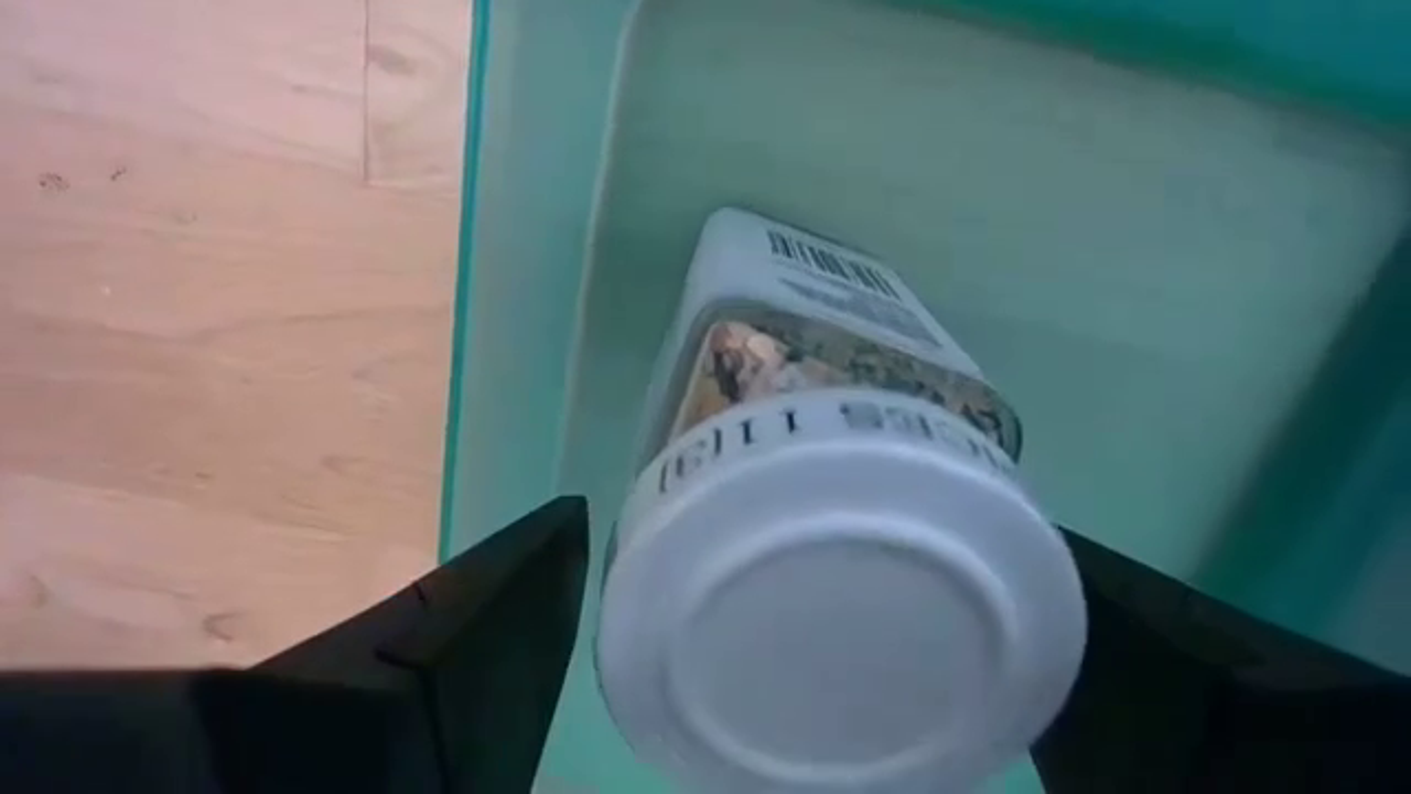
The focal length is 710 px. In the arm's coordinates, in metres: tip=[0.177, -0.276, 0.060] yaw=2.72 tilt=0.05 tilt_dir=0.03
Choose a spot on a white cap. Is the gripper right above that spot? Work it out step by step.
White cap: at (838, 618)
Where the gripper would land: (778, 521)
Offset right in the image ≈ 0.003 m
Offset up in the image ≈ 0.015 m, ignoring height (the point only appears below the landing spot because of the viewpoint)
Image right, in the arm's axes = (cos(yaw), sin(yaw)) = (cos(2.72), sin(2.72)) = (-0.912, 0.409)
Image up, in the arm's axes = (-sin(yaw), cos(yaw)) = (-0.409, -0.912)
Move = offset right × image right + offset up × image up = 0.003 × (-0.912, 0.409) + 0.015 × (-0.409, -0.912) = (-0.009, -0.012) m
New position = tip + move = (0.177, -0.276) + (-0.009, -0.012) = (0.168, -0.288) m
Length of the move = √((-0.009)² + (-0.012)²) = 0.015 m
Lined up (within 0.02 m)? 0.015 < 0.02, so yes
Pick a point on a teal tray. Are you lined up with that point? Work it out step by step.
Teal tray: at (530, 331)
Where the gripper would land: (778, 521)
Offset right in the image ≈ -0.056 m
Offset up in the image ≈ 0.010 m
Image right, in the arm's axes = (cos(yaw), sin(yaw)) = (cos(2.72), sin(2.72)) = (-0.912, 0.409)
Image up, in the arm's axes = (-sin(yaw), cos(yaw)) = (-0.409, -0.912)
Move = offset right × image right + offset up × image up = -0.056 × (-0.912, 0.409) + 0.010 × (-0.409, -0.912) = (0.047, -0.032) m
New position = tip + move = (0.177, -0.276) + (0.047, -0.032) = (0.224, -0.308) m
Length of the move = √(0.047² + (-0.032)²) = 0.057 m
Lined up (within 0.02 m)? 0.057 ≥ 0.02, so no
